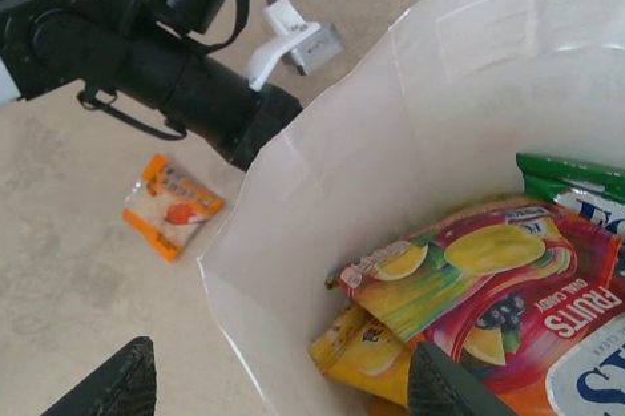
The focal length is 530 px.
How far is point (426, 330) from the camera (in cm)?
22.1
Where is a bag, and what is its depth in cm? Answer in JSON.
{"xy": [581, 65], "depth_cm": 22.4}
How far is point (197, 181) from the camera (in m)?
0.535
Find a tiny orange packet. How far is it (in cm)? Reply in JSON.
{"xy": [168, 205], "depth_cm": 51.5}
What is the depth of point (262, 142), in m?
0.382
